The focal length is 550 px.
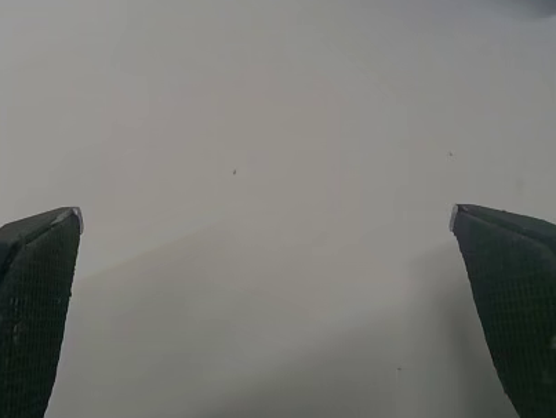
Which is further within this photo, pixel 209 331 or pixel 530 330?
pixel 209 331

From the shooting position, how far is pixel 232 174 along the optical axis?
0.467ft

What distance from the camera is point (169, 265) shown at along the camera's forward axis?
0.122m

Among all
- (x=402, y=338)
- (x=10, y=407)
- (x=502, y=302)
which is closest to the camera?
(x=10, y=407)

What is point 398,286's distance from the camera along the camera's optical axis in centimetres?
11.9

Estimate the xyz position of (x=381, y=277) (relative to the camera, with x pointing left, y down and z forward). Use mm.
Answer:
(-22, 15, 121)

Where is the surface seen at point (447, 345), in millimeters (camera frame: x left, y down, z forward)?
(-32, 26, 109)

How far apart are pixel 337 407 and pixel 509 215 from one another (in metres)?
0.046

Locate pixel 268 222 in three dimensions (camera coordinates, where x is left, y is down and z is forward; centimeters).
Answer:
(0.3, 0.3, 13.1)

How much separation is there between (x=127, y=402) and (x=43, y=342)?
27mm

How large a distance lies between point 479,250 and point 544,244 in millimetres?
17

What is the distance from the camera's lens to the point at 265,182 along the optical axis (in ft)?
0.459

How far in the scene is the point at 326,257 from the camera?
12.5 cm

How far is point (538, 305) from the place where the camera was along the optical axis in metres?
0.079

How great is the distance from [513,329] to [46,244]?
0.236 feet

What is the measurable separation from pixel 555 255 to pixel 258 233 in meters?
0.067

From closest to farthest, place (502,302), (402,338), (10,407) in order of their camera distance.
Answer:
(10,407) < (502,302) < (402,338)

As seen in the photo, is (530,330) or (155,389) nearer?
(530,330)

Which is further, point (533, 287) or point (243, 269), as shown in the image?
point (243, 269)

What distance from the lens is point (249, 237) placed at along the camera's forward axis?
0.128 m

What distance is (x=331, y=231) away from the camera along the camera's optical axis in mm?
129

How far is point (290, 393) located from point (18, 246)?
58 millimetres

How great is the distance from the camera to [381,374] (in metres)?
0.107
